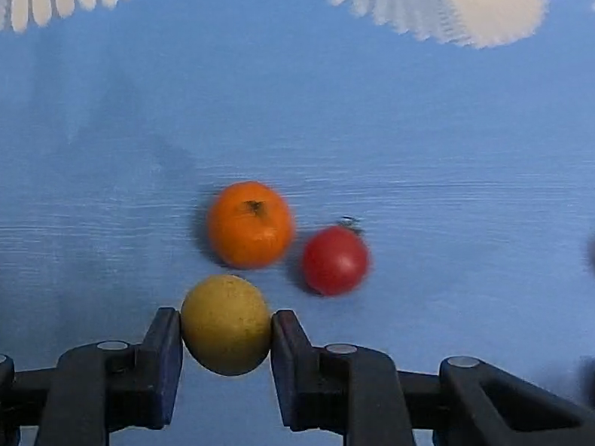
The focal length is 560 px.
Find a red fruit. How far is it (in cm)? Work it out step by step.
Location: (334, 253)
Endpoints: (303, 273), (367, 248)
Span in pixels = √((367 - 303)² + (273 - 248)²) = 69 px
True span ≈ 3.0 cm
Depth = focal length × true span / span in pixels = 560 × 3.0 / 69 = 24.3 cm
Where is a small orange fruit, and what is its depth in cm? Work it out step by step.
Location: (251, 222)
Endpoints: (218, 257), (280, 196)
Span in pixels = √((280 - 218)² + (257 - 196)²) = 87 px
True span ≈ 3.7 cm
Depth = focal length × true span / span in pixels = 560 × 3.7 / 87 = 23.8 cm
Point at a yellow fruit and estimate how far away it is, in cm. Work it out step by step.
Location: (226, 314)
Endpoints: (223, 275), (228, 375)
Span in pixels = √((228 - 223)² + (375 - 275)²) = 100 px
True span ≈ 2.5 cm
Depth = focal length × true span / span in pixels = 560 × 2.5 / 100 = 14.0 cm
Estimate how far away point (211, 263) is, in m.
0.250
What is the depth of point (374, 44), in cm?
33.1
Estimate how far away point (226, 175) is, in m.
0.272
